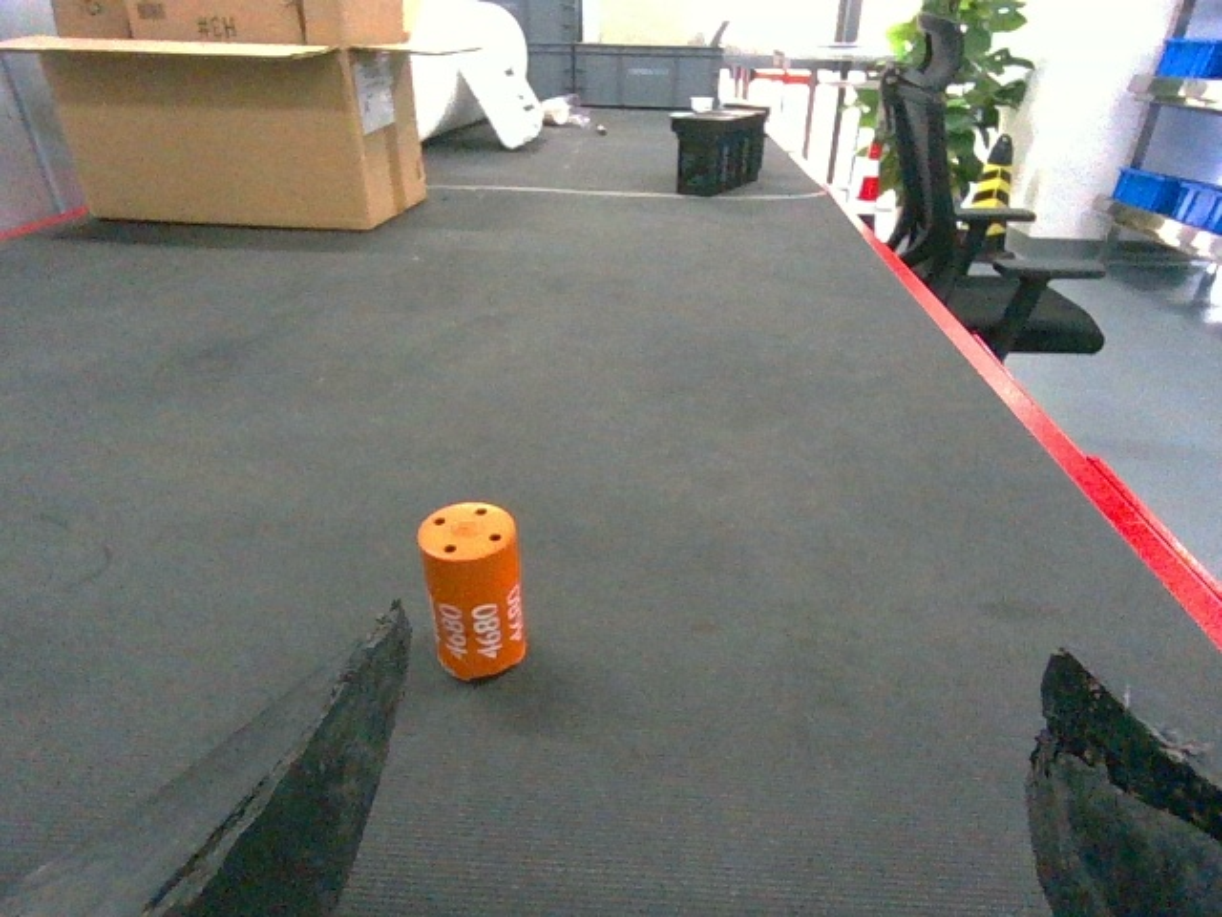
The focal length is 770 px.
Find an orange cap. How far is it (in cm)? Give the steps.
Pixel: (468, 539)
Opposite edges: (464, 502), (479, 678)
Span in the image = √((479 - 464)² + (678 - 502)²) = 177 px
True span ≈ 8.7 cm
Distance = focal length · true span / span in the image = 770 · 8.7 / 177 = 37.8 cm
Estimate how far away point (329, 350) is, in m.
0.76
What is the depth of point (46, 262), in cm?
99.7
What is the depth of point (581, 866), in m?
0.30
